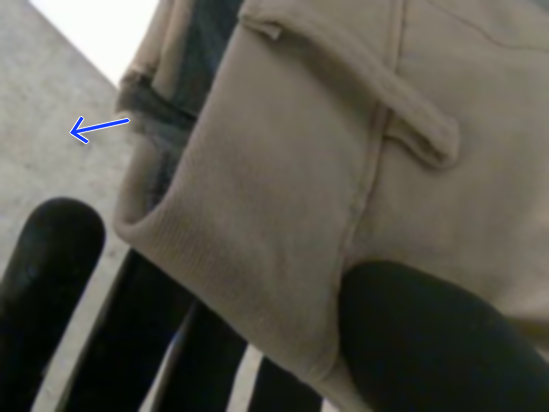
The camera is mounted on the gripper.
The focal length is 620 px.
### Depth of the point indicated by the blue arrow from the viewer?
~71.0 cm

